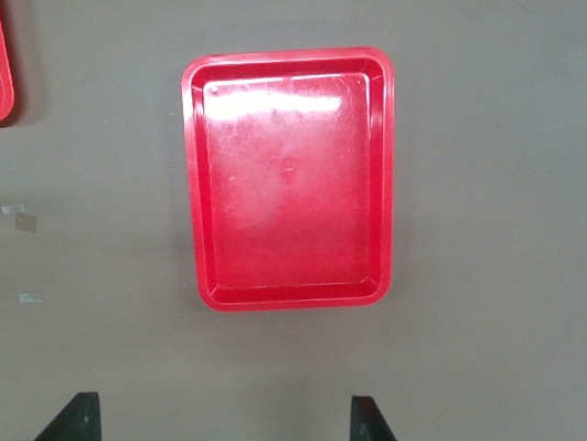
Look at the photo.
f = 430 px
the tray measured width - 267 mm
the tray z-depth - 607 mm
